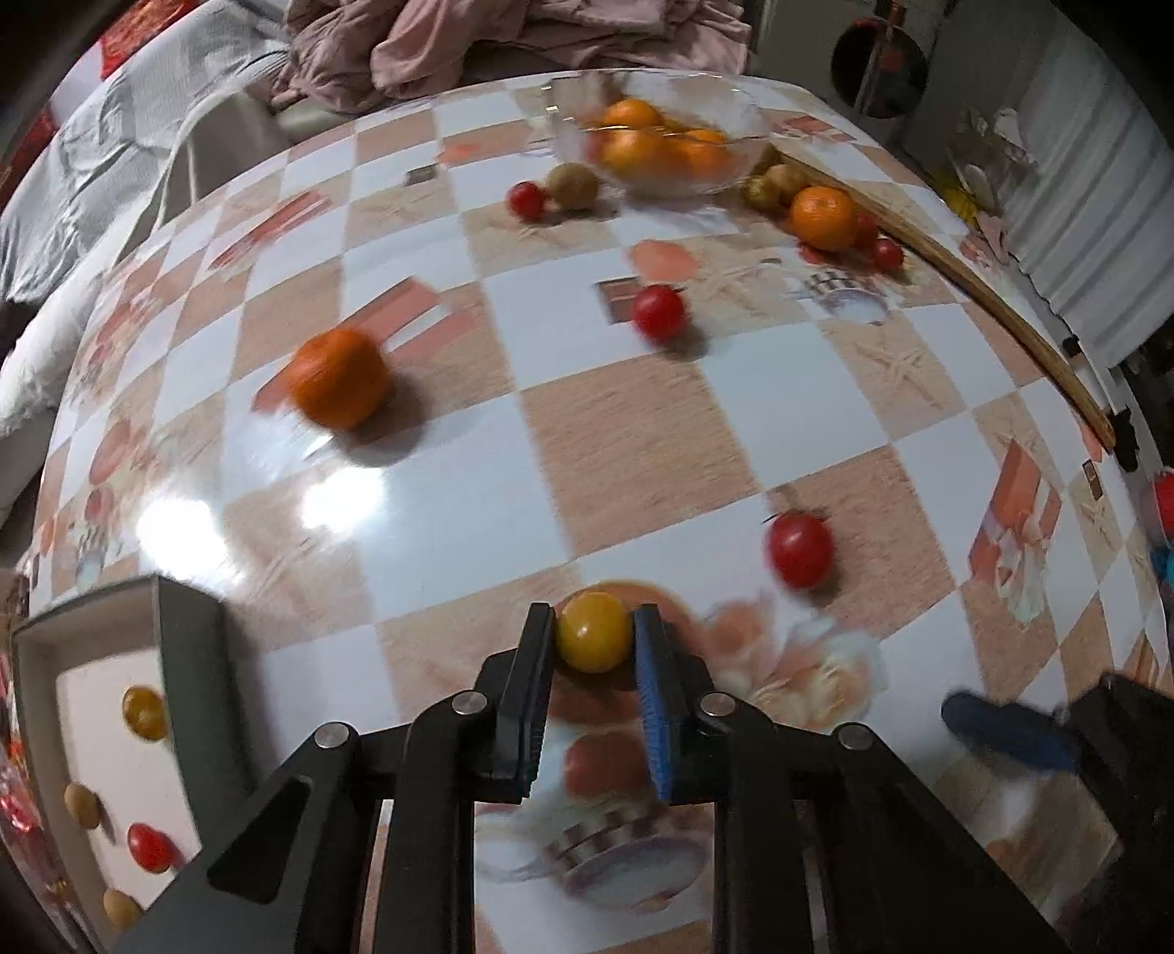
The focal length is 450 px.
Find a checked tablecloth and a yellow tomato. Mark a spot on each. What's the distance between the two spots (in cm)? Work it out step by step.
Checked tablecloth: at (632, 456), depth ~ 14.8 cm
Yellow tomato: at (593, 632), depth ~ 11.3 cm
Gap across the image ~ 5.0 cm
Depth gap = 14.8 - 11.3 = 3.5 cm
Distance = sqrt(gap across the image**2 + depth gap**2) = sqrt(5.0**2 + 3.5**2) = 6.1 cm
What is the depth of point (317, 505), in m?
0.141
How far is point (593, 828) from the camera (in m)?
0.107
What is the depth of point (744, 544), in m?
0.138
